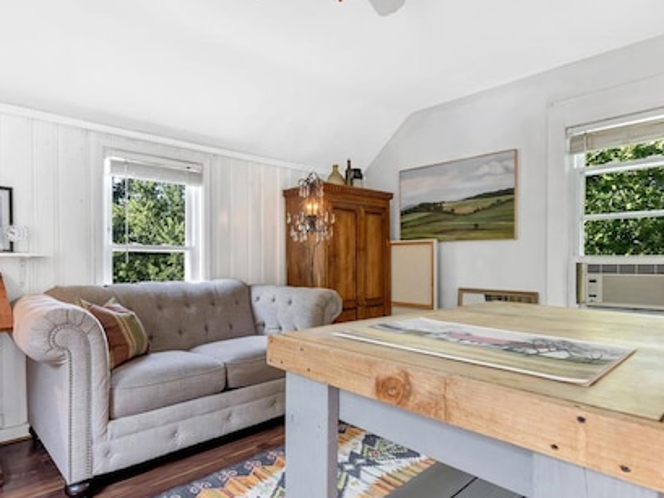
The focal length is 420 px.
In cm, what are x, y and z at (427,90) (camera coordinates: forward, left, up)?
(388, -82, 141)

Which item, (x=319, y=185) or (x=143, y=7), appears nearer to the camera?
(x=143, y=7)

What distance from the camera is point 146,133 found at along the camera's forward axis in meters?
3.16

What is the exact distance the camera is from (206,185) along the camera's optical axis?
351 centimetres

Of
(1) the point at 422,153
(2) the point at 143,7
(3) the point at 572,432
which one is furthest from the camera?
(1) the point at 422,153

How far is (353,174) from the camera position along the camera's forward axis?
4472 millimetres

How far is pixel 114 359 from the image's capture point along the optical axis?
2.14 m

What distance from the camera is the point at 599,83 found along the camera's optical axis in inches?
135

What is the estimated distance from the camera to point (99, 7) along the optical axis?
222cm

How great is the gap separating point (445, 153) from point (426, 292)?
1352 mm

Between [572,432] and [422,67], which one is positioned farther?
[422,67]

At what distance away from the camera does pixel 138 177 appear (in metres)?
3.14

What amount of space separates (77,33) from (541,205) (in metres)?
3.55

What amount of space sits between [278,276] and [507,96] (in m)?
2.57

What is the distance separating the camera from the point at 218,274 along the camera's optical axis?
140 inches

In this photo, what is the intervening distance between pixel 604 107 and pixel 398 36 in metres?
1.69

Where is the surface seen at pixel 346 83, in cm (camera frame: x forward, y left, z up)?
(354, -10, 136)

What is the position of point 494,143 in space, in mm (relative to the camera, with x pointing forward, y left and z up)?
(3895, -1399, 923)

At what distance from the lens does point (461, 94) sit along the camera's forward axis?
4.03 metres

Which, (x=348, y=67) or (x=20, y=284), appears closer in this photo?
(x=20, y=284)

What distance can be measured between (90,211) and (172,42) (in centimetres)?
128

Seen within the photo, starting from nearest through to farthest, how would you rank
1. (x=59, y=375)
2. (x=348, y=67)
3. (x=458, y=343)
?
1. (x=458, y=343)
2. (x=59, y=375)
3. (x=348, y=67)

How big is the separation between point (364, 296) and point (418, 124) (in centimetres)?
182
